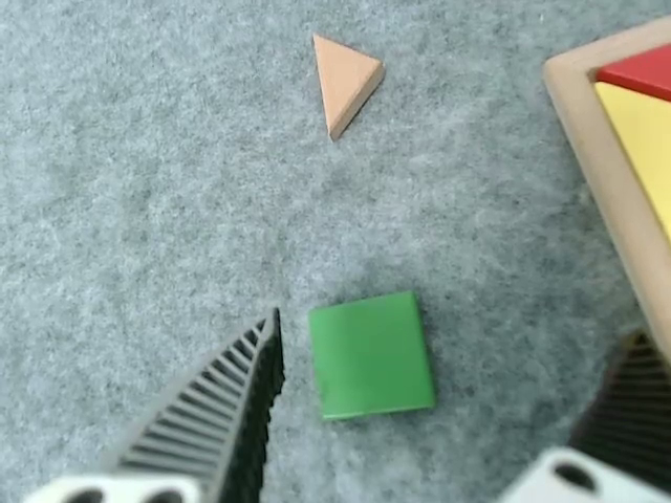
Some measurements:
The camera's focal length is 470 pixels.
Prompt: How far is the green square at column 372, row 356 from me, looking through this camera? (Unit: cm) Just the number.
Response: 14.5

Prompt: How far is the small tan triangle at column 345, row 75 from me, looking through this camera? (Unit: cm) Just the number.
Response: 17.7

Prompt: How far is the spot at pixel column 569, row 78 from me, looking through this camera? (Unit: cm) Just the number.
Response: 14.7

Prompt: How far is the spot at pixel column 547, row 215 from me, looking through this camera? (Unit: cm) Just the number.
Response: 14.8

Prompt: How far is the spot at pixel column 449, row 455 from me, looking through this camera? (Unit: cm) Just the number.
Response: 14.2

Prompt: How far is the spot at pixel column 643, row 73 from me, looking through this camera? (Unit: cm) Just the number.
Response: 14.1

